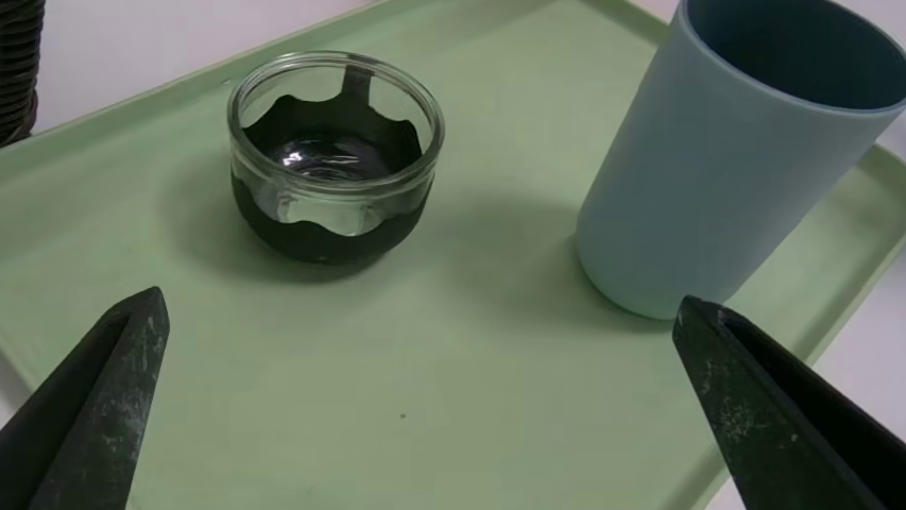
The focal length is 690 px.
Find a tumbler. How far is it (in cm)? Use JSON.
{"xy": [728, 150], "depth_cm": 20.0}
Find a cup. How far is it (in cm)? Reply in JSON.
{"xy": [334, 160], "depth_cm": 27.7}
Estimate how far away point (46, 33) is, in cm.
33.9
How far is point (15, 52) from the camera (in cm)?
23.1
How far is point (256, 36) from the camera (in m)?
0.36
